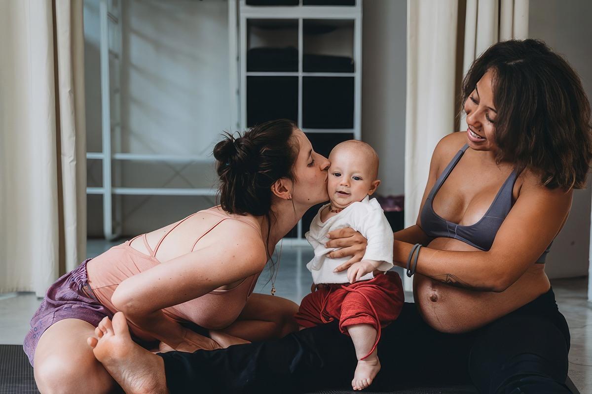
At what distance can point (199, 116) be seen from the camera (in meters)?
5.11

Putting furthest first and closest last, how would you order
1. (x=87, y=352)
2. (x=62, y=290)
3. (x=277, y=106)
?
1. (x=277, y=106)
2. (x=62, y=290)
3. (x=87, y=352)

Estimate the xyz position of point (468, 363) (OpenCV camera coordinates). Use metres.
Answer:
(0.49, 0.48, 1.51)

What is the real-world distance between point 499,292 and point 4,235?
8.58 ft

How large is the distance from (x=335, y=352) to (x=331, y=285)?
0.22 meters

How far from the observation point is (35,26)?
2.72 m

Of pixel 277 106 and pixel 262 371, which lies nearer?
pixel 262 371

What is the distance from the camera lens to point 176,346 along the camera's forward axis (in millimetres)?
1574

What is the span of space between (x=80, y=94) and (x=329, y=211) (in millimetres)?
1776

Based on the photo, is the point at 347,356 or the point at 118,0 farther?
the point at 118,0

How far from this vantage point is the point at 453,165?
170 centimetres

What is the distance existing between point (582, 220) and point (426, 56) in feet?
4.86

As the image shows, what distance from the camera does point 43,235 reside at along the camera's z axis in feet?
9.17

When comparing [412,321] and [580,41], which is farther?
[580,41]

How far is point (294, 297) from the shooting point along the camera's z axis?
291 centimetres

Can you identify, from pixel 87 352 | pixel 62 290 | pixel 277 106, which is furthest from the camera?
pixel 277 106

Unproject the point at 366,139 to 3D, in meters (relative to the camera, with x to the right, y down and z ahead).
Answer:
(0.65, -0.53, 4.85)

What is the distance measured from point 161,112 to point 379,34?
7.15 feet

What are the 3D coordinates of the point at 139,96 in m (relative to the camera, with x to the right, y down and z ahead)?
(-1.50, -0.96, 5.06)

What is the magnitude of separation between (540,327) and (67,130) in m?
2.40

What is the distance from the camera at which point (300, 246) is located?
14.9 ft

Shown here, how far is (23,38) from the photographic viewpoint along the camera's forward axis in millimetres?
2824

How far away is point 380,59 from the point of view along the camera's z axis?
479cm
